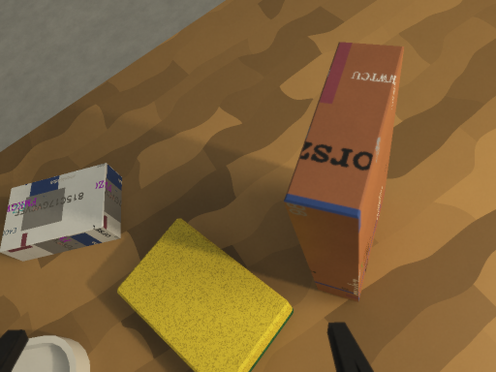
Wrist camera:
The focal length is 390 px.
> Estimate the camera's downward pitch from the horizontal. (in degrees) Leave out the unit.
59
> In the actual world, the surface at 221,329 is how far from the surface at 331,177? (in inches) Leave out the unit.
6.1
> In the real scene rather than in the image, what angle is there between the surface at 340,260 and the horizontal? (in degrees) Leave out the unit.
90
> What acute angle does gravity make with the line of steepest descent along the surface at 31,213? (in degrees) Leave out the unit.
90
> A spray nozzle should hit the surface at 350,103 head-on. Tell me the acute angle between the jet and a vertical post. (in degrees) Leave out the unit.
0
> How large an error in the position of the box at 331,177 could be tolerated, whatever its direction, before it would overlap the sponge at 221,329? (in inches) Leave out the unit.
0.9
